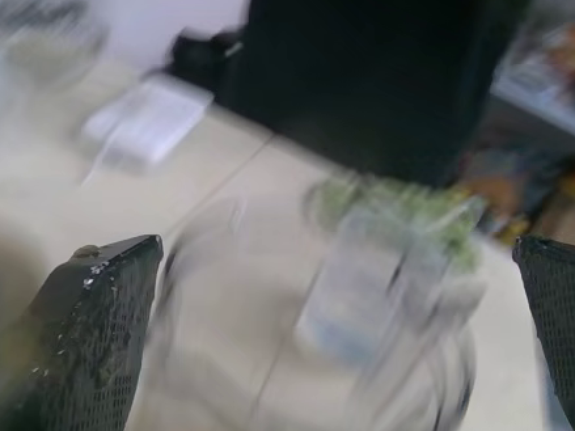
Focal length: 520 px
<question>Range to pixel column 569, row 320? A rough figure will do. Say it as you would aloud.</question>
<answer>Eighty-three millimetres</answer>
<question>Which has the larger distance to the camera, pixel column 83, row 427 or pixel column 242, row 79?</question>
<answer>Pixel column 242, row 79</answer>
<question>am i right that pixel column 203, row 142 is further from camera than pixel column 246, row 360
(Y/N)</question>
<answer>Y</answer>
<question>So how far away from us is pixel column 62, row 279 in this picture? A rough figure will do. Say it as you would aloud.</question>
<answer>Seventy-three millimetres</answer>
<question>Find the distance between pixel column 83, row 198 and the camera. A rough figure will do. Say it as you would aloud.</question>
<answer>Five hundred six millimetres</answer>
